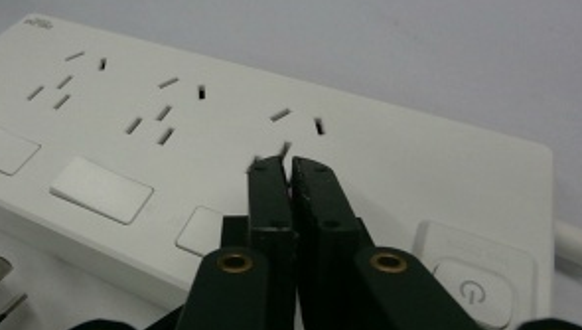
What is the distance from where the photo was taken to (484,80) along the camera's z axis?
0.641 ft

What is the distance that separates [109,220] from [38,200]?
2.4 centimetres

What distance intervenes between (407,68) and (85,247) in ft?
0.503

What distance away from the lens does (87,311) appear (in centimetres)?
12.2

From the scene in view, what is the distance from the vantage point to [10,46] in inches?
6.51

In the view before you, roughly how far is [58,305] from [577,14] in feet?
0.874

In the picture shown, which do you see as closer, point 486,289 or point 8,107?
point 486,289

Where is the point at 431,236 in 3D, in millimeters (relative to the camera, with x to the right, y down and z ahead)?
(36, 18, 115)

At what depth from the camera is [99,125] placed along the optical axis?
0.454 ft

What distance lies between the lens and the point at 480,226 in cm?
11.9

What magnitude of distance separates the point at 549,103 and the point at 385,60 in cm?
6.9

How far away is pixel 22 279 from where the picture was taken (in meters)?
0.128

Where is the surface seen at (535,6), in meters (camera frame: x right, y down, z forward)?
(0.126, -0.082, 0.234)

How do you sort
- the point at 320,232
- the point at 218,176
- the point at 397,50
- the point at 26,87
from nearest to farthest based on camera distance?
the point at 320,232, the point at 218,176, the point at 26,87, the point at 397,50

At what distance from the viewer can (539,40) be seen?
0.214m

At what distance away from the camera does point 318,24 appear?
0.220 m

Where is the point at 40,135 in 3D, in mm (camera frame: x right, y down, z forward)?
(-83, -10, 135)

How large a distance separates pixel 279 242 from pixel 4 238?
0.379 ft

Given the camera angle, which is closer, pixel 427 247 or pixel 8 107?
pixel 427 247

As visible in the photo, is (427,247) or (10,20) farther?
(10,20)

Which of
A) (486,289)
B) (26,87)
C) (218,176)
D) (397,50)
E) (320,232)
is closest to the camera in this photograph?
(320,232)

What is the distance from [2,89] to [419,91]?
0.544 feet

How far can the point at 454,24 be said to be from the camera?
222 mm
